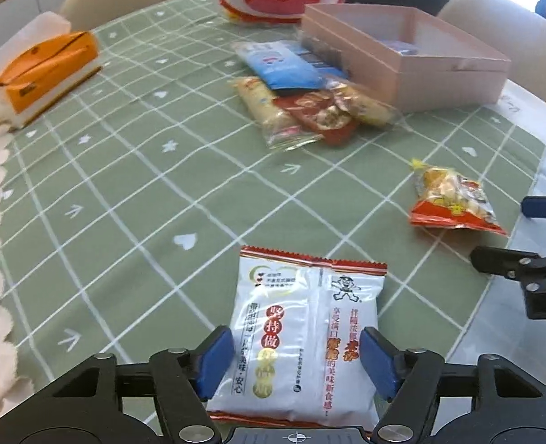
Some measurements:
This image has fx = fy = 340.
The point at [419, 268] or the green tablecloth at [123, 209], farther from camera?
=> It would be the green tablecloth at [123, 209].
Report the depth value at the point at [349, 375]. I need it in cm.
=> Depth: 13.6 cm.
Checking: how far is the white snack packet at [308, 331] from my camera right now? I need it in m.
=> Roughly 0.151 m from the viewpoint.
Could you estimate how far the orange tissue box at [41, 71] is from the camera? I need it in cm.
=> Roughly 33.2 cm from the viewpoint.
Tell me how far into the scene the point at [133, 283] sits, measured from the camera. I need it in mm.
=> 199 mm from the camera.
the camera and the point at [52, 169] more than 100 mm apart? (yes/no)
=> yes
